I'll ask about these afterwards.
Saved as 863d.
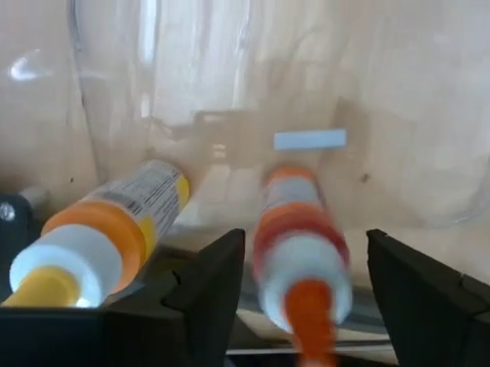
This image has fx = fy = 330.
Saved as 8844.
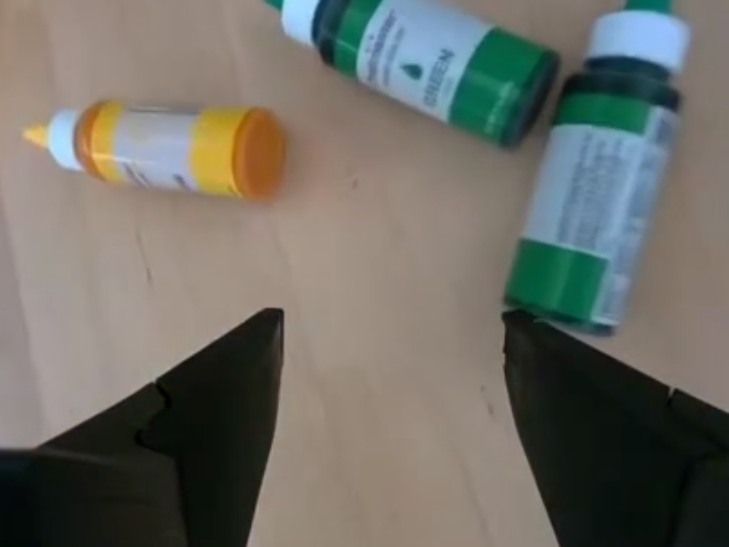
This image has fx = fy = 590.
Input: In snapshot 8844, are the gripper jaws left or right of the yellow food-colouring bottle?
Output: right
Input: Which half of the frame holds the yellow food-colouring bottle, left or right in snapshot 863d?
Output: left
